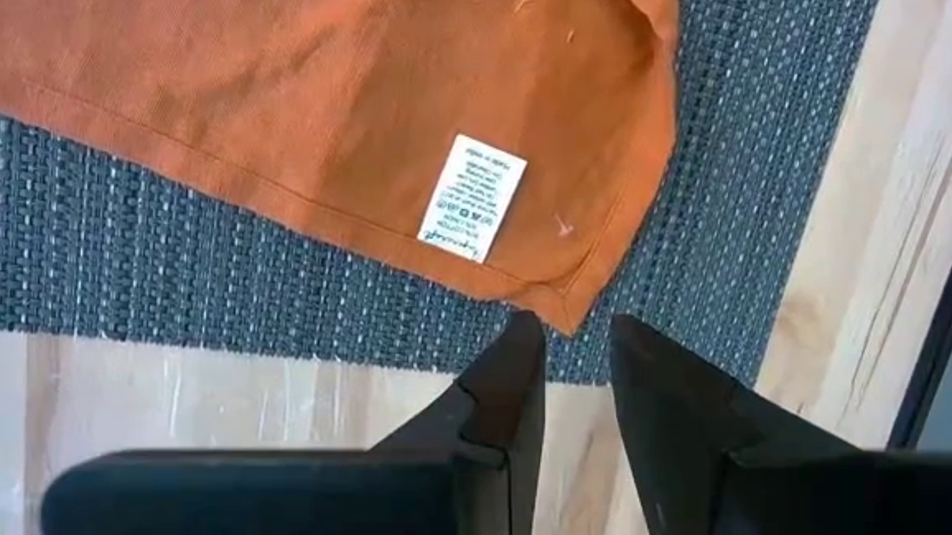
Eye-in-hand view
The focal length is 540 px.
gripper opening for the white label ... 2.6 centimetres
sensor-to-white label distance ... 18.8 centimetres
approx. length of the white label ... 4.0 centimetres
